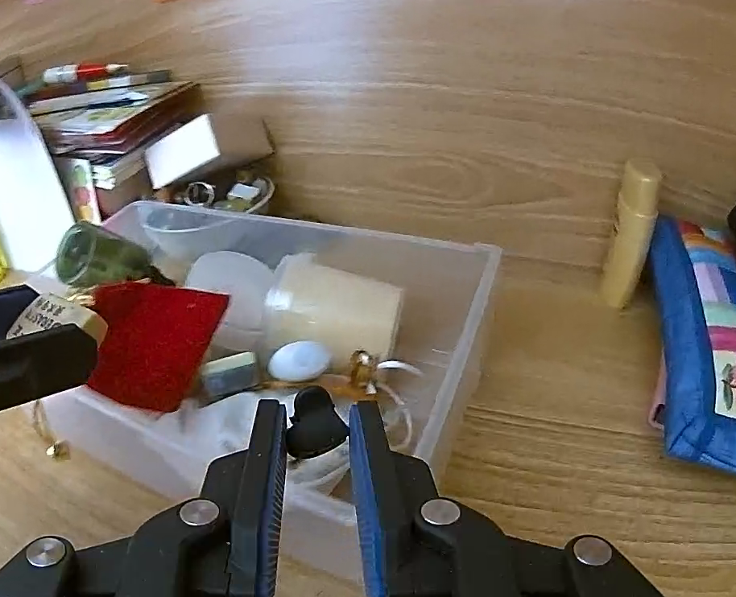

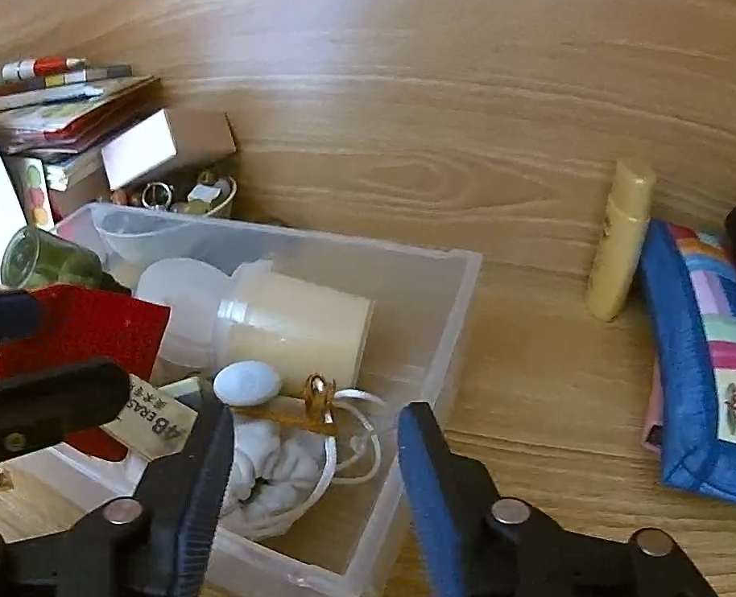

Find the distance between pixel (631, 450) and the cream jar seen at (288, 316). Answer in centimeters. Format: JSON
{"value_cm": 18.7}
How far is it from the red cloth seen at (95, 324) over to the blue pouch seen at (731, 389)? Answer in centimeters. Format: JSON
{"value_cm": 27.7}
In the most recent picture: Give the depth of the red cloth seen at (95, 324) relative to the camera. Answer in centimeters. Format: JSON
{"value_cm": 19.0}
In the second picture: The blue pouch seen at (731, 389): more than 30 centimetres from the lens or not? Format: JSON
{"value": false}
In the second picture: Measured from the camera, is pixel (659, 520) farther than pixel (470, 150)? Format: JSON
{"value": false}
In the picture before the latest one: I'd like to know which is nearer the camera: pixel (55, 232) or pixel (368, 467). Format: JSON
{"value": "pixel (368, 467)"}
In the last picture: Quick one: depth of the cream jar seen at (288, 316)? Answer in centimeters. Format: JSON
{"value_cm": 21.8}
